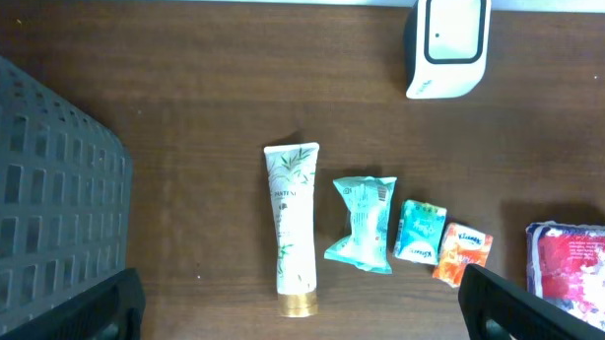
Input: How far is the surface at (x=243, y=310) located from the surface at (x=409, y=33)? Give it in centimetres.
Output: 43.1 cm
Input: Need the closer of the surface at (x=409, y=33) and the surface at (x=98, y=149) to the camera.
Output: the surface at (x=98, y=149)
Input: The surface at (x=254, y=134) and the surface at (x=107, y=170): which is further from the camera?
Output: the surface at (x=254, y=134)
Input: What's the spatial distance between the surface at (x=107, y=170) and the surface at (x=261, y=189)? Give it in centimetres.
Output: 18.5 cm
Input: What's the depth to the surface at (x=261, y=189)? Give it in centimetres.
Output: 43.8 cm
Input: Give the 3D distance separating the surface at (x=254, y=134) and the surface at (x=98, y=149). Give it in centimetres.
Output: 18.8 cm
Input: Say the depth of the surface at (x=243, y=310). Give it in centimetres.
Output: 41.7 cm
Input: What is the depth value of the surface at (x=374, y=151)? Give it in centimetres.
Output: 44.7 cm
